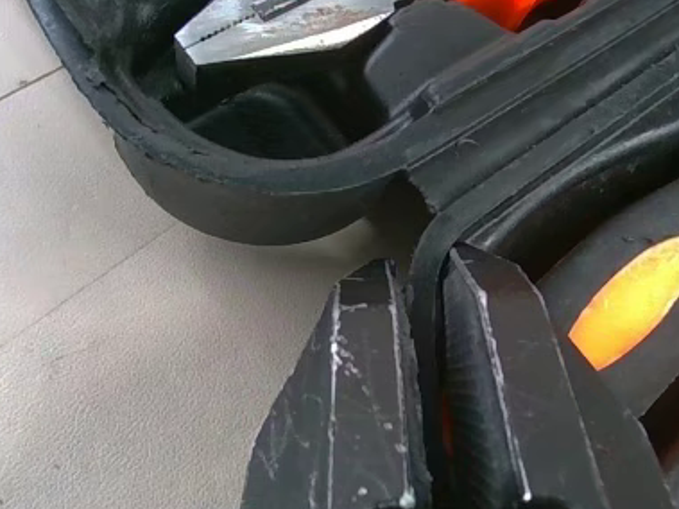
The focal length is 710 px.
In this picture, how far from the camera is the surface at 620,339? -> about 93 millimeters
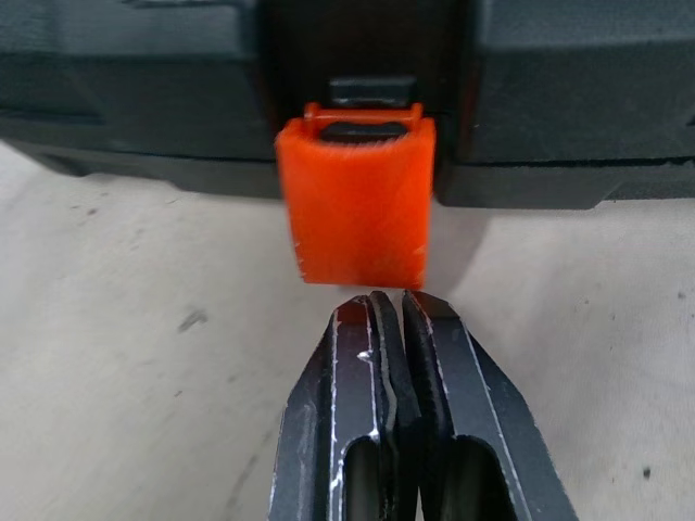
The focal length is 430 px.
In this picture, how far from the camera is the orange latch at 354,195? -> about 74 millimeters
